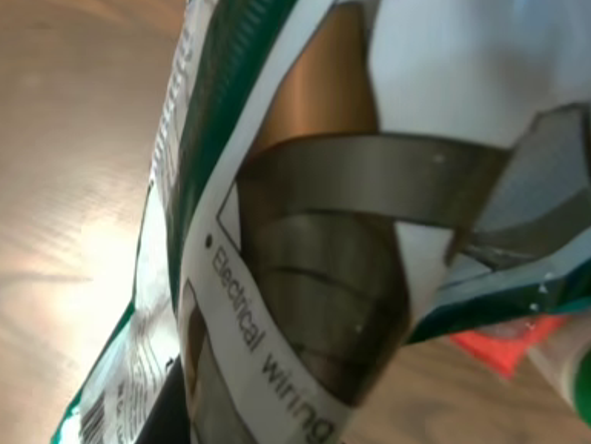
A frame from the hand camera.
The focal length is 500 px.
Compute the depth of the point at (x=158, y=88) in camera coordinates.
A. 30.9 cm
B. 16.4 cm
A. 30.9 cm
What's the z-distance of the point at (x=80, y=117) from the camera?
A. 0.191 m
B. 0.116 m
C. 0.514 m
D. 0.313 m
D. 0.313 m
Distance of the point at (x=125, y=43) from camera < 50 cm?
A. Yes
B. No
A. Yes
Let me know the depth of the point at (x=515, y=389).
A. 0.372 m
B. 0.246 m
A. 0.372 m
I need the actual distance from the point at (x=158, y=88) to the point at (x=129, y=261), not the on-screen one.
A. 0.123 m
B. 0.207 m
A. 0.123 m
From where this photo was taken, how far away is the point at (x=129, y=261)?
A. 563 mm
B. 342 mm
B. 342 mm
